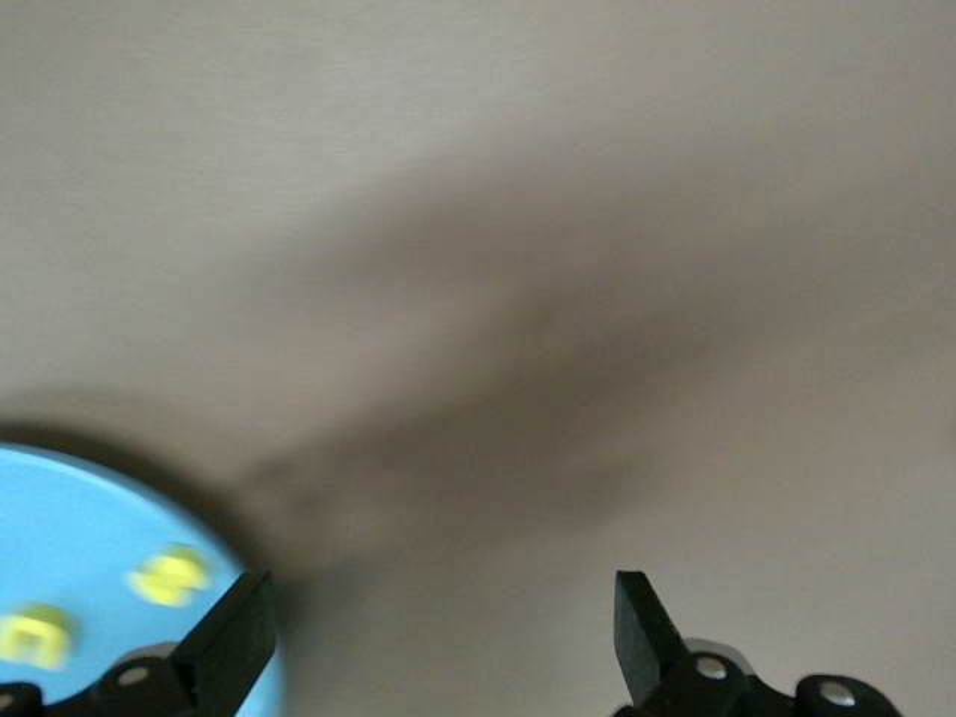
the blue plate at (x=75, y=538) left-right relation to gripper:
left
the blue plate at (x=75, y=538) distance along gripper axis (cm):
5.7
